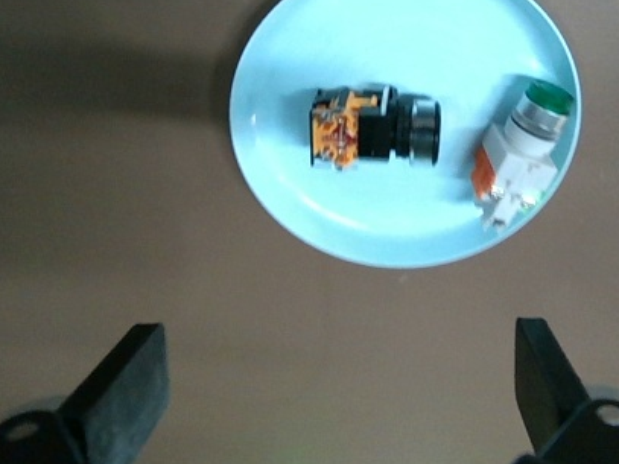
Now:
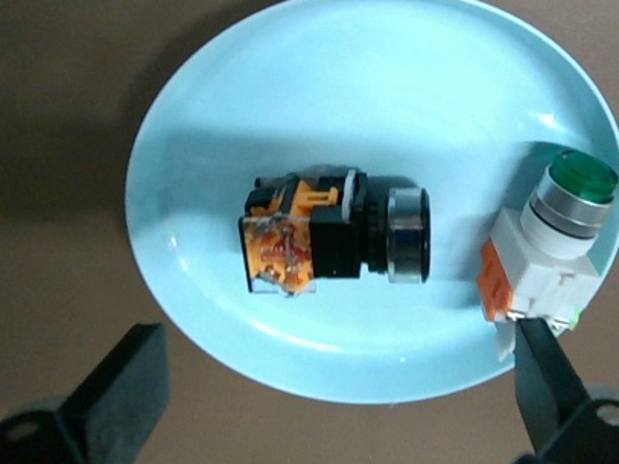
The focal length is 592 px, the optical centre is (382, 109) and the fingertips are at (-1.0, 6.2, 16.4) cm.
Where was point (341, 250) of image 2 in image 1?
[378, 137]
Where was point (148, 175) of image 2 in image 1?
[246, 82]
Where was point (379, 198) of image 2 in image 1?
[406, 104]
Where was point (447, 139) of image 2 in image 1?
[456, 68]
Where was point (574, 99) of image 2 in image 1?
[546, 44]
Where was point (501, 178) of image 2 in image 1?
[491, 100]
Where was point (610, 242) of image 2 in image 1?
[567, 149]
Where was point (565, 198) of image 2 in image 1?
[535, 110]
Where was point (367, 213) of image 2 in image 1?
[397, 114]
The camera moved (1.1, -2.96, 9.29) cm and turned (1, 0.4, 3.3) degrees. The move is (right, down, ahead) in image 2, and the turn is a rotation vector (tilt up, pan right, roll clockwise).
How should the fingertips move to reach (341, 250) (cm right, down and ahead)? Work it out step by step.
In image 1: (378, 137)
Lens distortion: small
Corrected for the turn = (378, 137) rotated by (-1, -0.4, -3.3) degrees = (376, 148)
Disparity in y = 148 - 250 = -102 px
Pixels from centre = 148 - 109 = 39 px
Depth = (focal length * move down - pixels from centre * move ahead) / disparity = (592 * (-2.96) - 39 * 9.29) / (-102) = (-1752.32 - 362.31) / (-102) = -2114.63 / (-102) = 20.7 cm
Right of the camera = (x - centre x) * depth / focal length = (341 - 382) * 20.7 / 592 = -1.4 cm
Down from the camera = (y - centre y) * depth / focal length = (250 - 109) * 20.7 / 592 = 4.9 cm
Offset = (right, down, depth) - fingertips = (-1.4, 4.9, 20.7) - (-1.0, 6.2, 16.4) = (-0.4, -1.3, 4.3) cm
If I closed now, would that point be between the fingertips? no
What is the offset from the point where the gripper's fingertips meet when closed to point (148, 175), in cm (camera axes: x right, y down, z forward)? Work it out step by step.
In image 1: (246, 82)
Lens distortion: small
Corrected for the turn = (246, 82) rotated by (-1, -0.4, -3.3) degrees = (241, 100)
Disparity in x = 241 - 148 = 93 px
Pixels from centre = 241 - 382 = -141 px
Depth = (focal length * move right - pixels from centre * move ahead) / disparity = (592 * 1.1 - (-141) * 9.29) / 93 = (651.2 - (-1309.89)) / 93 = 1961.09 / 93 = 21.1 cm
Right of the camera = (x - centre x) * depth / focal length = (148 - 382) * 21.1 / 592 = -8.3 cm
Down from the camera = (y - centre y) * depth / focal length = (175 - 109) * 21.1 / 592 = 2.4 cm
Offset = (right, down, depth) - fingertips = (-8.3, 2.4, 21.1) - (-1.0, 6.2, 16.4) = (-7.3, -3.8, 4.7) cm
If I closed now, would that point be between the fingertips? no
